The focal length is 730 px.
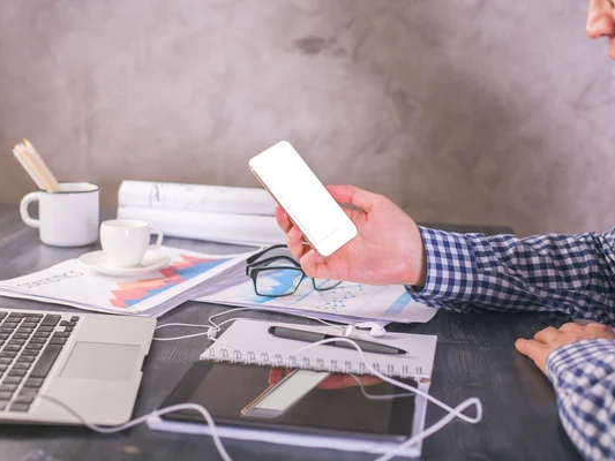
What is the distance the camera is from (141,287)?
96 cm

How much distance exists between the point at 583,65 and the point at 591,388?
1073mm

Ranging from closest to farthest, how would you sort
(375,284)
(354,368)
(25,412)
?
(25,412) → (354,368) → (375,284)

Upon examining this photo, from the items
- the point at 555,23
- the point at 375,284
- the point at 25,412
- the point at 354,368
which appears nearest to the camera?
the point at 25,412

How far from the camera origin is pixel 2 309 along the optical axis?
77 centimetres

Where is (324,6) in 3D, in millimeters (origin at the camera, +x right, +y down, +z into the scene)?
(36, -468, 1515)

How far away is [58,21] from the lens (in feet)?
5.11

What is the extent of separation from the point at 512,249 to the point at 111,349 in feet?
1.87

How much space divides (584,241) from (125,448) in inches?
29.1

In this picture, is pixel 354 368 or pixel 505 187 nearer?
pixel 354 368

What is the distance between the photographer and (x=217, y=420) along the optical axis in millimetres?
571

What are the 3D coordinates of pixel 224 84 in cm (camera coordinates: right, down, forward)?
(-18, -31, 156)

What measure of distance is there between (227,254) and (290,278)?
0.62ft

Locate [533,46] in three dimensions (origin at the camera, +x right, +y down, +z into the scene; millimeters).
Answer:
(466, -379, 1497)

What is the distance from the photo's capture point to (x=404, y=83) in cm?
153

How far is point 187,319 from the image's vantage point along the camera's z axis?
2.79 feet

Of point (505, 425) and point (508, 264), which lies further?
point (508, 264)

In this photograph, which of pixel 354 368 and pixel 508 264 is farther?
pixel 508 264

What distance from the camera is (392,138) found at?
1559mm

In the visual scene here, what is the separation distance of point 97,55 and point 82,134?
18 cm

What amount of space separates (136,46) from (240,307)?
869 mm

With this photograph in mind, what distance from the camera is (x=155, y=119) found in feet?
5.23

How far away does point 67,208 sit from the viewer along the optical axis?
3.88 ft
